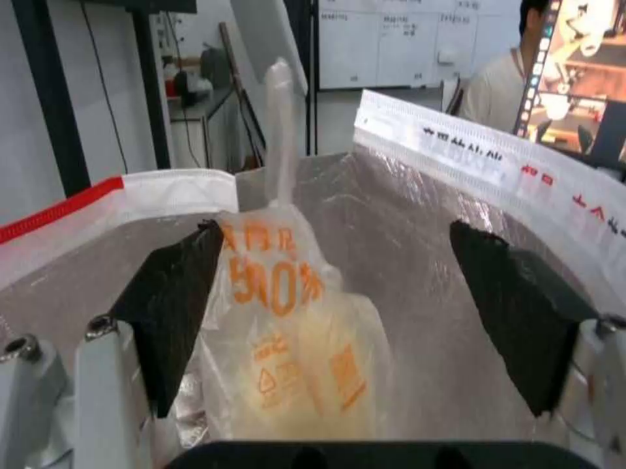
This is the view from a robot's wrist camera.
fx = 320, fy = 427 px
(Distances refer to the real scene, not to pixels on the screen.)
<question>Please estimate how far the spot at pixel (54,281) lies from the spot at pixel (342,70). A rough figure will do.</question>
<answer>Approximately 251 centimetres.</answer>
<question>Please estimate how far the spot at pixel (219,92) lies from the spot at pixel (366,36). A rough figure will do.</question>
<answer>Approximately 115 centimetres.</answer>
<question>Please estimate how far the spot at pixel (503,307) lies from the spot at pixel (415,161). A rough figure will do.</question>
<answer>Approximately 13 centimetres.</answer>
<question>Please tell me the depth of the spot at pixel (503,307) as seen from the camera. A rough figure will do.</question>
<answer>Approximately 10 centimetres.</answer>
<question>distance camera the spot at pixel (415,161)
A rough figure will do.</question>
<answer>Approximately 22 centimetres.</answer>
